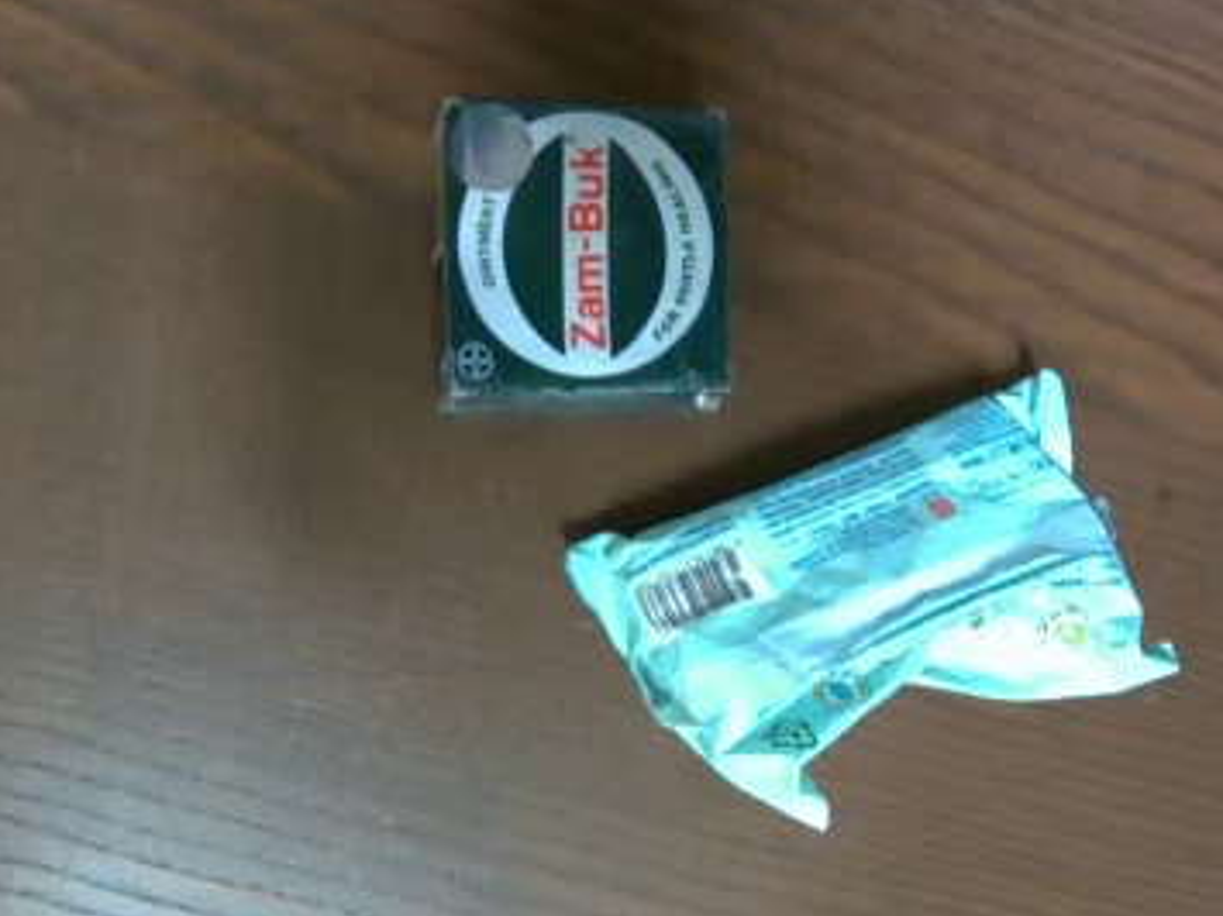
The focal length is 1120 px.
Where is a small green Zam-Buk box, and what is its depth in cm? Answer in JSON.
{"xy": [587, 187], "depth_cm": 23.7}
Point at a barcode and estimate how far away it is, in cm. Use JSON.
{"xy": [707, 583], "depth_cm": 24.4}
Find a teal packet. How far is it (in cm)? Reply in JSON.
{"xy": [914, 566], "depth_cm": 24.0}
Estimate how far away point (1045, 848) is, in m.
0.284
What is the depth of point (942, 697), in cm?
27.9
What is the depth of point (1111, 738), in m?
0.286
